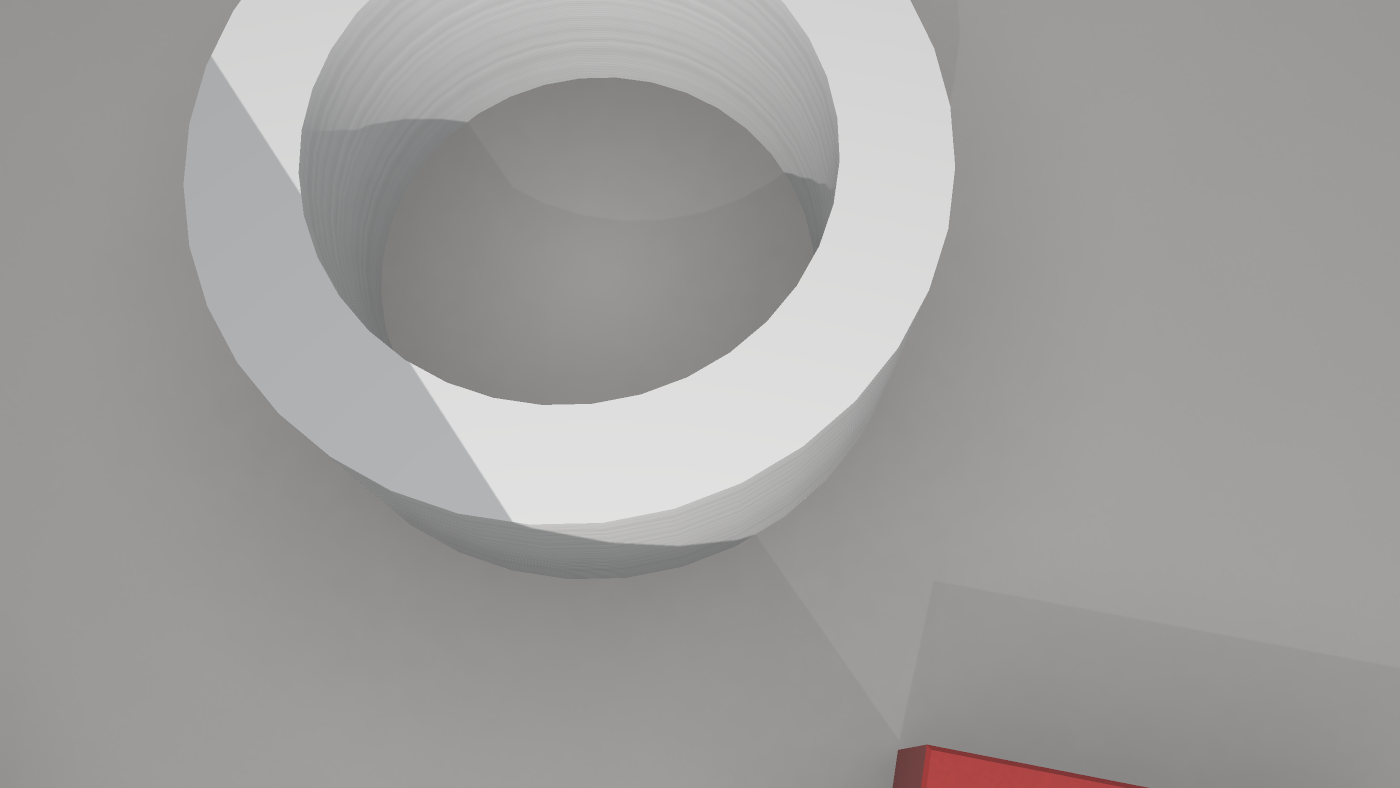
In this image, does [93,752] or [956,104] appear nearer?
[93,752]

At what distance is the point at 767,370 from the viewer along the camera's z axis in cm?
17.8

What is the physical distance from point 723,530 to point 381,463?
54mm

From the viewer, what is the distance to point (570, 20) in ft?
0.741

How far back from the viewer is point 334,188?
8.07 inches

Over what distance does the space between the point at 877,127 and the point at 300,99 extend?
0.269 feet

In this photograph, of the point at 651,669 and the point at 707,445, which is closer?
the point at 707,445

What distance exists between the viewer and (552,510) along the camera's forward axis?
173mm

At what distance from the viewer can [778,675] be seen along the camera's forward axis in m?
0.214

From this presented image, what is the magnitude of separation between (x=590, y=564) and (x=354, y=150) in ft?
0.247

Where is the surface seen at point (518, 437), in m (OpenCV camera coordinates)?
(-0.024, 0.006, 0.176)

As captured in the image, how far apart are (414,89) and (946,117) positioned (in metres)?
0.089

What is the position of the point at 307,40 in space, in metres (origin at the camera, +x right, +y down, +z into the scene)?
(-0.057, -0.051, 0.193)

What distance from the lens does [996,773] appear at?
0.179m

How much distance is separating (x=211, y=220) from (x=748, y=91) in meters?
0.092

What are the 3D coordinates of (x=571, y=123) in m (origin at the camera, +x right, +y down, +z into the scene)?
(-0.023, -0.049, 0.242)

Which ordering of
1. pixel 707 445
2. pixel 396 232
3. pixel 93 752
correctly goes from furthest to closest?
1. pixel 396 232
2. pixel 93 752
3. pixel 707 445

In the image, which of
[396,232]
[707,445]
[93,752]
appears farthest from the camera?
[396,232]

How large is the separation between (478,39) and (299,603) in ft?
0.320

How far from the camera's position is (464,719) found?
0.697 feet

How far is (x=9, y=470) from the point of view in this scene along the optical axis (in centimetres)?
22.5

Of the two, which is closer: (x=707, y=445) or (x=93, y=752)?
(x=707, y=445)

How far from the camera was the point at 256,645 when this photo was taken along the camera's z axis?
216 millimetres
